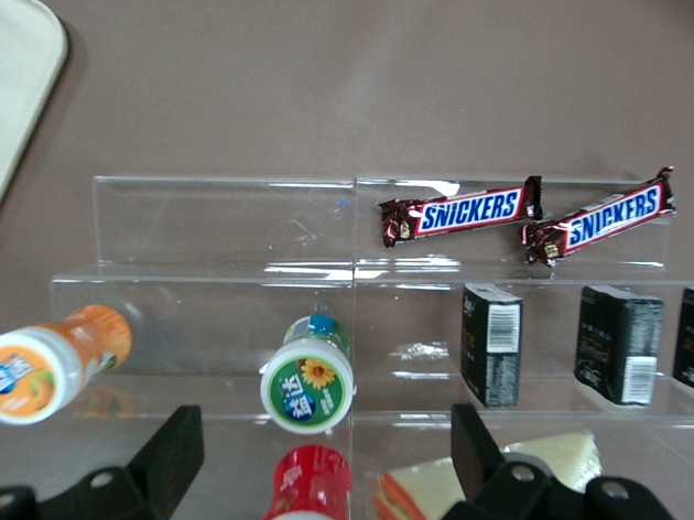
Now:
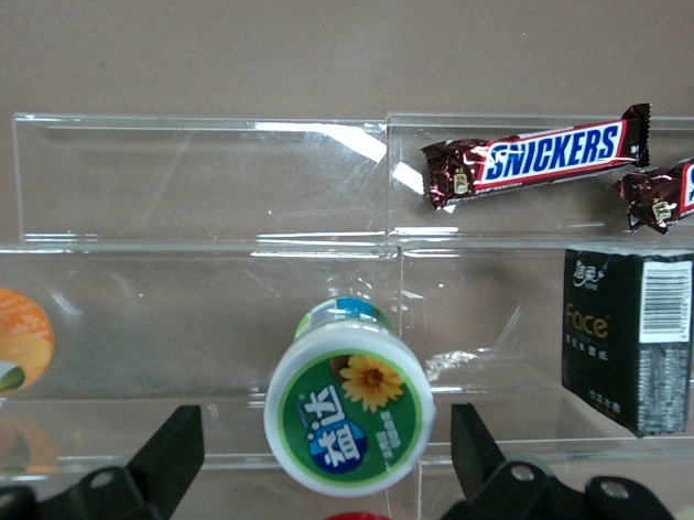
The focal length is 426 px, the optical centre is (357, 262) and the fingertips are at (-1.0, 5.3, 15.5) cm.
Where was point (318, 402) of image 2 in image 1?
[289, 383]
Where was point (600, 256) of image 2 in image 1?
[474, 296]
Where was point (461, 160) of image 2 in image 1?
[405, 214]
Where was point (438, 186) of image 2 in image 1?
[390, 231]
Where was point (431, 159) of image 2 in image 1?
[384, 212]
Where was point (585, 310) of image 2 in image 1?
[467, 328]
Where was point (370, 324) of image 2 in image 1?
[321, 340]
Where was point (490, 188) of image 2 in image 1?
[425, 235]
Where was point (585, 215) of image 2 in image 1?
[501, 250]
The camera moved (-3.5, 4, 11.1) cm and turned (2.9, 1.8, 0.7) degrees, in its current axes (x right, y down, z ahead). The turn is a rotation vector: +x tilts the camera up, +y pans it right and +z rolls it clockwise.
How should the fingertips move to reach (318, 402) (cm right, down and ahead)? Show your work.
Same point in image 1: (289, 383)
Lens distortion: small
Corrected for the turn = (289, 383) rotated by (-2.9, -1.8, -0.7) degrees = (276, 408)
Shift in x = 276 - 318 = -42 px
Pixels from centre = 276 - 357 = -81 px
Depth = (focal length * move right - pixels from centre * move ahead) / shift = (426 * (-3.5) - (-81) * 11.1) / (-42) = (-1491 - (-899.1)) / (-42) = -591.9 / (-42) = 14.1 cm
Right of the camera = (x - centre x) * depth / focal length = (318 - 357) * 14.1 / 426 = -1.3 cm
Down from the camera = (y - centre y) * depth / focal length = (402 - 262) * 14.1 / 426 = 4.6 cm
From the fingertips = (right, down, depth) - fingertips = (-1.3, 4.6, 14.1) - (-1.0, 5.3, 15.5) = (-0.3, -0.7, -1.4) cm
Would the fingertips close on that exact spot? yes
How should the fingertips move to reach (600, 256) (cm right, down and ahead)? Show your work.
Same point in image 1: (474, 296)
Lens distortion: small
Corrected for the turn = (474, 296) rotated by (-2.9, -1.8, -0.7) degrees = (461, 316)
Shift in x = 461 - 600 = -139 px
Pixels from centre = 461 - 357 = 104 px
Depth = (focal length * move right - pixels from centre * move ahead) / shift = (426 * (-3.5) - 104 * 11.1) / (-139) = (-1491 - 1154.4) / (-139) = -2645.4 / (-139) = 19.0 cm
Right of the camera: about 11.0 cm
Down from the camera: about -0.3 cm
From the fingertips = (right, down, depth) - fingertips = (11.0, -0.3, 19.0) - (-1.0, 5.3, 15.5) = (12.0, -5.6, 3.5) cm
Would the fingertips close on that exact spot? no
